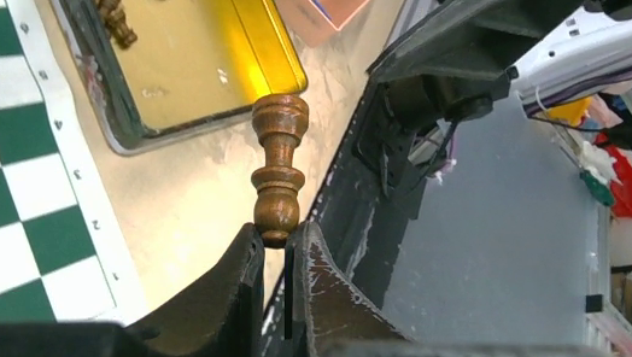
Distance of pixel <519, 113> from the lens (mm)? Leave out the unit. 848
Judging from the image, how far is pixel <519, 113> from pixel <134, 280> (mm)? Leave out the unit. 691
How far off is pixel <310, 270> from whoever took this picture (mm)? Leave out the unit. 104
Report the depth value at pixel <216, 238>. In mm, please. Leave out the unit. 420
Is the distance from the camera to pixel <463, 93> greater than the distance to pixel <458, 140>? nope
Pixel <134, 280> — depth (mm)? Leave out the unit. 365
